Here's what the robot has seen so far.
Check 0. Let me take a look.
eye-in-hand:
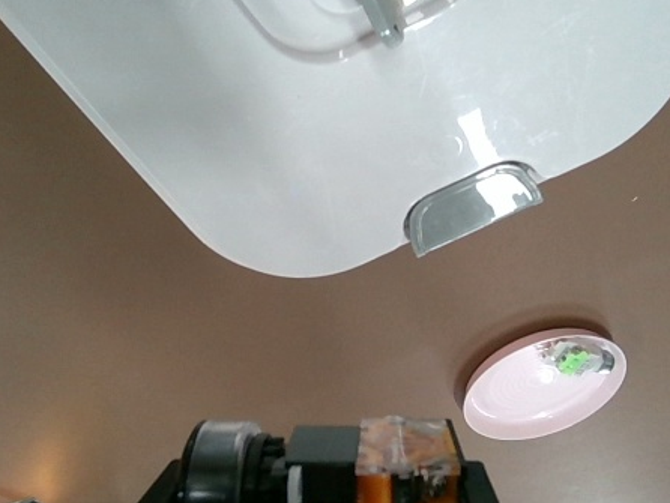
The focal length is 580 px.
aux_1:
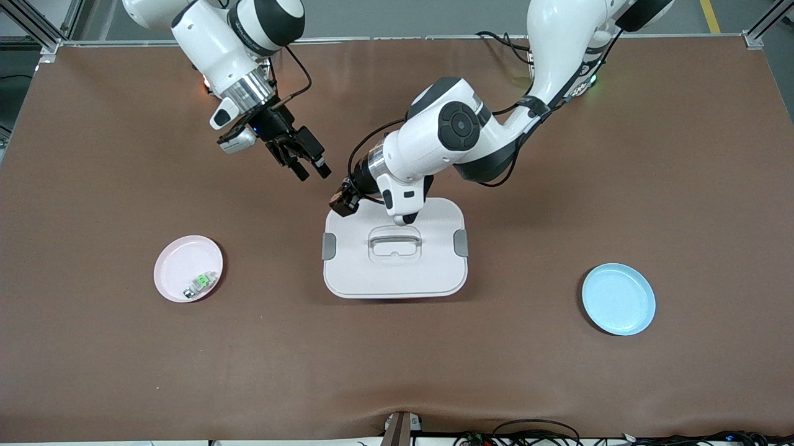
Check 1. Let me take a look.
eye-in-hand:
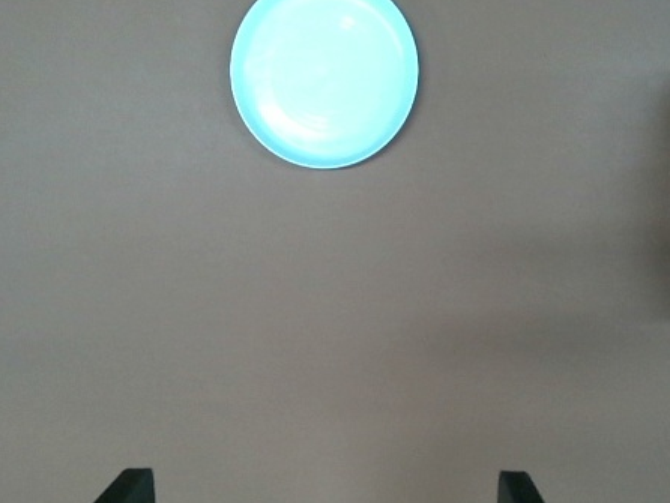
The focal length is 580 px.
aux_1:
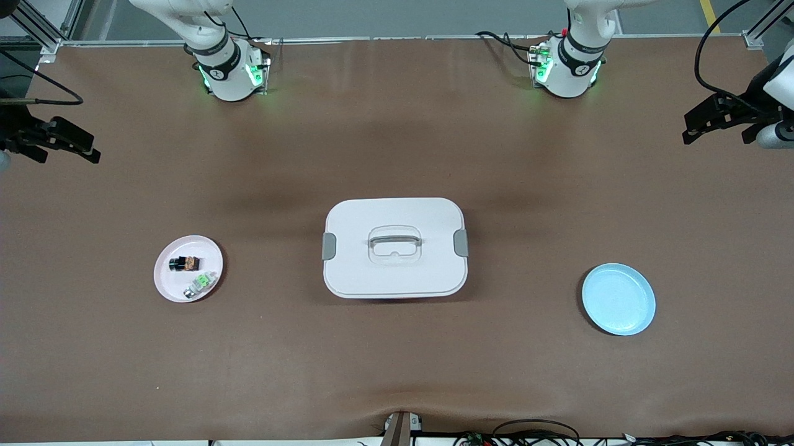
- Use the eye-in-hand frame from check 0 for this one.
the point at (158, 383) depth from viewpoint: 55.2 cm
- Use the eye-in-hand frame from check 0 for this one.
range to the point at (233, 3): 20.4 cm
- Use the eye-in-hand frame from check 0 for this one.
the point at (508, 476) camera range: 77.3 cm
